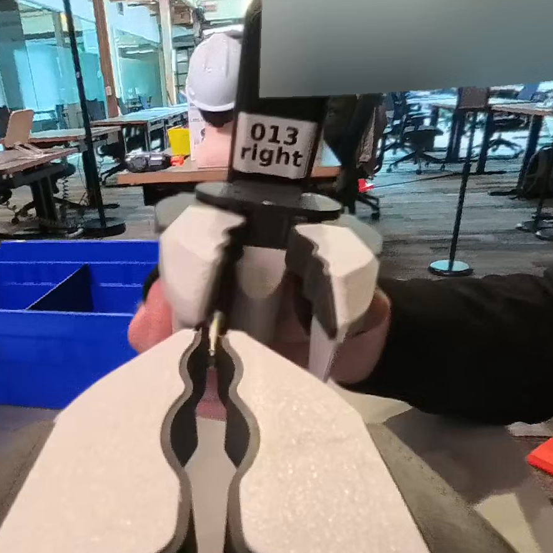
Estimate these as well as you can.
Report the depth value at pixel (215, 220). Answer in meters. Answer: About 0.213 m.
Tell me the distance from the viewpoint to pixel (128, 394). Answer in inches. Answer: About 3.7 in.
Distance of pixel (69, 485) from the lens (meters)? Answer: About 0.071 m.
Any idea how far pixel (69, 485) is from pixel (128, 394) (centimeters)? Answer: About 2.6 cm.
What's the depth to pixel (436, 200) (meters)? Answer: About 4.976 m.
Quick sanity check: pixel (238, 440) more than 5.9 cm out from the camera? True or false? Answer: True.
